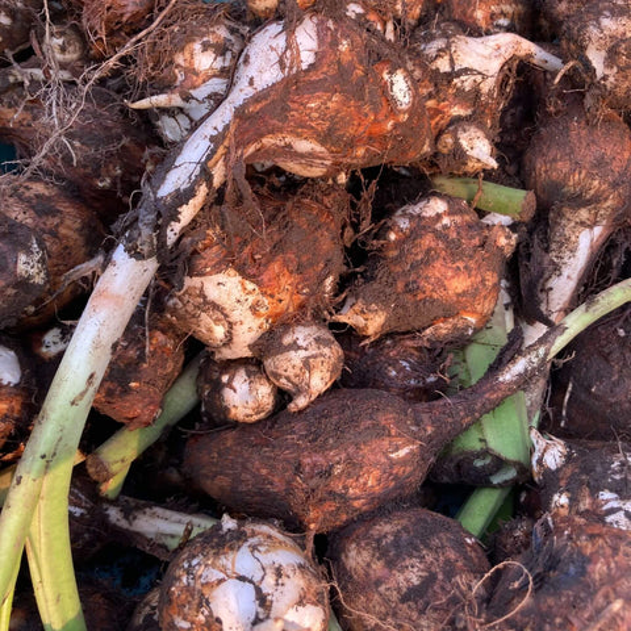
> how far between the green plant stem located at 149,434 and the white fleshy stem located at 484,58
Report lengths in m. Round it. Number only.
0.14
